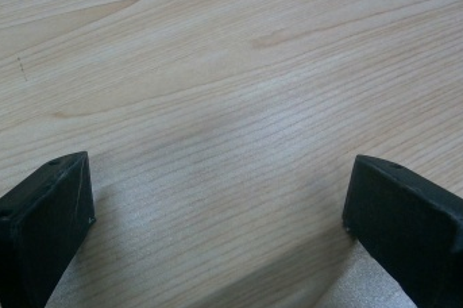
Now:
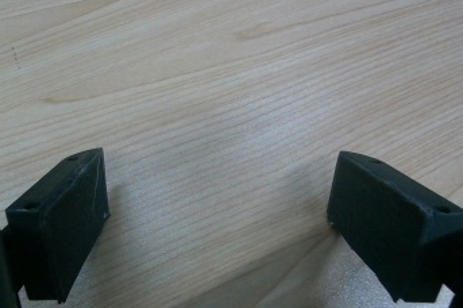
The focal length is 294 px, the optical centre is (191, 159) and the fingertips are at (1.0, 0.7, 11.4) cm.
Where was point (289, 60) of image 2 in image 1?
[308, 69]
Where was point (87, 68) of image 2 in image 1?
[97, 79]
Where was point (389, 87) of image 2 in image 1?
[414, 97]
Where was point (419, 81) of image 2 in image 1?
[444, 91]
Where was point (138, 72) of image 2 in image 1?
[151, 83]
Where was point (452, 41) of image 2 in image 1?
out of view
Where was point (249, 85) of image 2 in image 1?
[267, 97]
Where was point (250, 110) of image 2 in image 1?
[270, 123]
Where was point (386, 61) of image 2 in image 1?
[409, 69]
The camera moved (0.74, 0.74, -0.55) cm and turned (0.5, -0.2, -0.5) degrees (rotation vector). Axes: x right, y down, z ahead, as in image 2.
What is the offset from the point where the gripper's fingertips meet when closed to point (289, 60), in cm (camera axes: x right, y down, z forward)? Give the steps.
Match in image 1: (308, 69)
Lens distortion: small
With the camera's turn undone = (308, 69) rotated by (-0.5, 0.2, 0.5) degrees = (310, 73)
Disparity in x = 310 - 289 = 21 px
Pixels from centre = 310 - 191 = 119 px
Depth = (focal length × move right - pixels from centre × move ahead) / disparity = (294 × 0.74 - 119 × (-0.55)) / 21 = (217.56 - (-65.45)) / 21 = 283.01 / 21 = 13.5 cm
Right of the camera = (x - centre x) × depth / focal length = (289 - 191) × 13.5 / 294 = 4.5 cm
Down from the camera = (y - centre y) × depth / focal length = (60 - 159) × 13.5 / 294 = -4.5 cm
From the fingertips = (right, down, depth) - fingertips = (4.5, -4.5, 13.5) - (1.0, 0.7, 11.4) = (3.5, -5.2, 2.1) cm
Between the fingers? no
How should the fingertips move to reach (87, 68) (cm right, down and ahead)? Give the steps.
Match in image 1: (97, 79)
Lens distortion: small
With the camera's turn undone = (97, 79) rotated by (-0.5, 0.2, 0.5) degrees = (99, 81)
Disparity in y = 81 - 68 = 13 px
Pixels from centre = 81 - 159 = -78 px
Depth = (focal length × move down - pixels from centre × move ahead) / disparity = (294 × 0.74 - (-78) × (-0.55)) / 13 = (217.56 - 42.9) / 13 = 174.66 / 13 = 13.4 cm
Right of the camera = (x - centre x) × depth / focal length = (87 - 191) × 13.4 / 294 = -4.7 cm
Down from the camera = (y - centre y) × depth / focal length = (68 - 159) × 13.4 / 294 = -4.1 cm
From the fingertips = (right, down, depth) - fingertips = (-4.7, -4.1, 13.4) - (1.0, 0.7, 11.4) = (-5.7, -4.8, 2.0) cm
Between the fingers? no
